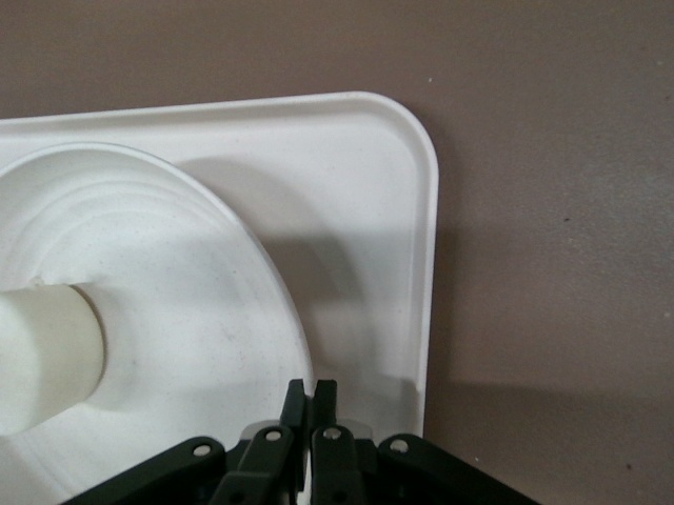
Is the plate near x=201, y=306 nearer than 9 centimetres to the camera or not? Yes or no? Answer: no
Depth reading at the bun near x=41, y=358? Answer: ~17.1 centimetres
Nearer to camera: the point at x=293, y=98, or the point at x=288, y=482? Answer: the point at x=288, y=482
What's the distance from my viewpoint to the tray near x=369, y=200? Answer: ~16.6 centimetres
